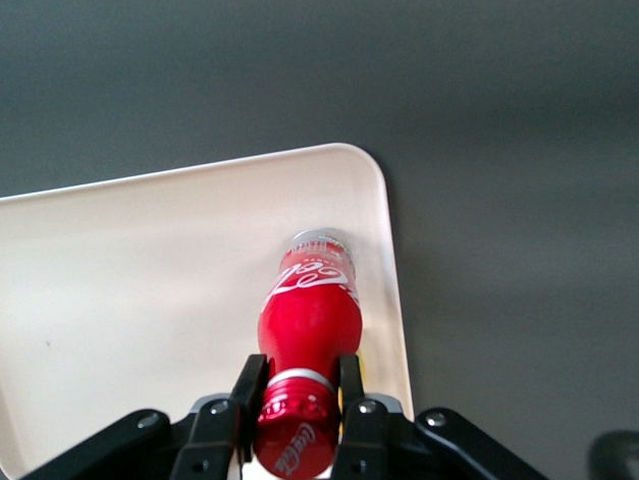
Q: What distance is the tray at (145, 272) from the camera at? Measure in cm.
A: Somewhere near 31.1 centimeters.
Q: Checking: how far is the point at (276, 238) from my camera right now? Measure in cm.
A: Estimated at 29.6 centimeters.
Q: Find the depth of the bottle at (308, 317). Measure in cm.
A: 15.4 centimeters, roughly.
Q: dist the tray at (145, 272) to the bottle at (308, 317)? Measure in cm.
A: About 20.7 centimeters, straight-line.
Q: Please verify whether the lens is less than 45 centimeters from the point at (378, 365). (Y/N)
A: Y
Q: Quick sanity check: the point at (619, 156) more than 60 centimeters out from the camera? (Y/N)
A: N
